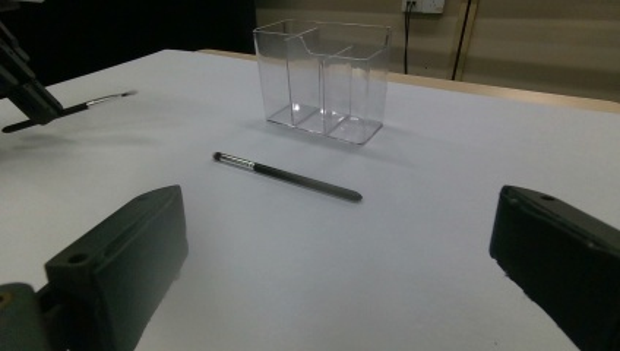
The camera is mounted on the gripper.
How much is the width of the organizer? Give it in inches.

5.2 inches.

